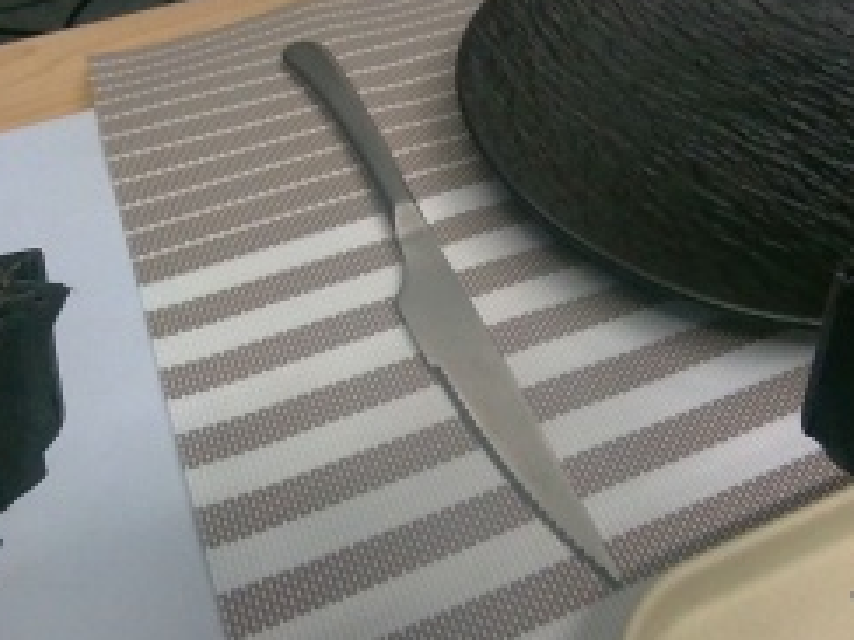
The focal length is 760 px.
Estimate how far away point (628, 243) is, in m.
0.223
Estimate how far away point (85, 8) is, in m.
1.528
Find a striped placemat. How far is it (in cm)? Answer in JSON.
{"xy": [393, 571], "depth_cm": 18.3}
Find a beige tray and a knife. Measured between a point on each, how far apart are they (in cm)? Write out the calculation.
Beige tray: at (750, 613), depth ≈ 17.1 cm
Knife: at (446, 326), depth ≈ 22.7 cm
Difference in the image plane ≈ 8.7 cm
Depth difference = 22.7 - 17.1 = 5.6 cm
Distance = √(difference in the image plane² + depth difference²) = √(8.7² + 5.6²) = 10.3 cm
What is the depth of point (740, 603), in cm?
17.2
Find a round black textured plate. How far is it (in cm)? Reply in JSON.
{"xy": [761, 110], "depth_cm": 27.4}
